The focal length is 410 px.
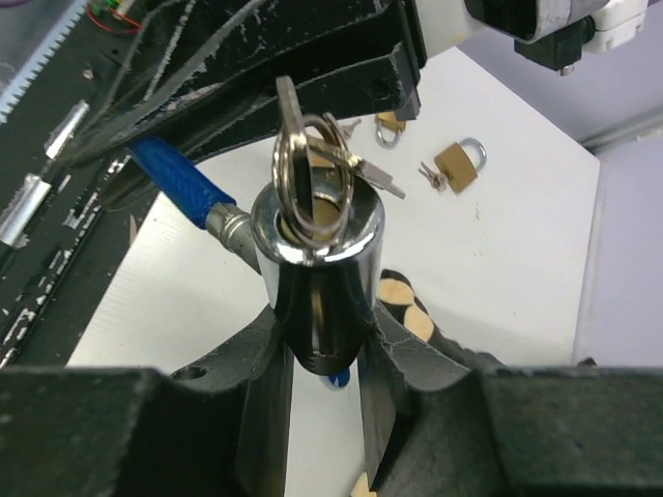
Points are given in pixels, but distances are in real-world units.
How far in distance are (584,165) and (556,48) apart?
0.814 m

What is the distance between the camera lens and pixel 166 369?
0.429 m

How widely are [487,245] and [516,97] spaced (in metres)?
0.303

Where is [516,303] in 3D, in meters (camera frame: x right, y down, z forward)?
(0.302, 0.088, 0.656)

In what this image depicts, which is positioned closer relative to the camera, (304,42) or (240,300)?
(304,42)

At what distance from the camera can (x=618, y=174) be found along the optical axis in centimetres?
77.3

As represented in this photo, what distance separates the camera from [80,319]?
1.351 feet

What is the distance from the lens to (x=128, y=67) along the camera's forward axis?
0.513ft

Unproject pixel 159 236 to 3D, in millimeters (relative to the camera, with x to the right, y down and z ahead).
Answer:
(-191, -15, 448)

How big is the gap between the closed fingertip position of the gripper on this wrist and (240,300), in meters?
0.343

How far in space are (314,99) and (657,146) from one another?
844 mm

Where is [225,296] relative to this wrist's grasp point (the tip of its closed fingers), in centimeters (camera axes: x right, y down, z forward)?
(-12.1, 3.7, 31.8)

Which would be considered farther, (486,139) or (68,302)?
(486,139)

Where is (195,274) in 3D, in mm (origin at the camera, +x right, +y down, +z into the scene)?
(-154, 28, 457)

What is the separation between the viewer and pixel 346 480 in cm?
49.1

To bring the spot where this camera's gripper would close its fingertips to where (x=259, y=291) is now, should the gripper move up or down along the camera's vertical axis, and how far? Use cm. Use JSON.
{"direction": "down", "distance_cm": 3.3}

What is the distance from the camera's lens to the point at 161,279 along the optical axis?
1.449 ft

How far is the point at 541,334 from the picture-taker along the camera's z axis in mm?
668

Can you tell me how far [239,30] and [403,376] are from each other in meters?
0.118

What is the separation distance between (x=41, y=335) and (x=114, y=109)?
35.1 cm

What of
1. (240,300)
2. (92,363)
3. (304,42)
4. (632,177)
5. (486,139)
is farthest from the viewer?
(632,177)

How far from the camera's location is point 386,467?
74 mm

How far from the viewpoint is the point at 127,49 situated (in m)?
0.453

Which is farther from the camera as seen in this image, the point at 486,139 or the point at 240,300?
the point at 486,139

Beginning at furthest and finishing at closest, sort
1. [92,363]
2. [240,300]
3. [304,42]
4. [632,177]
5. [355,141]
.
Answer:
[632,177] > [355,141] > [240,300] > [92,363] > [304,42]

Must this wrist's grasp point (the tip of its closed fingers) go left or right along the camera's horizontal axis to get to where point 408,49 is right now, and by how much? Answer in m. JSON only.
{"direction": "right", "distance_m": 0.029}

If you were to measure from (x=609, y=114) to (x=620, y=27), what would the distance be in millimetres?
815
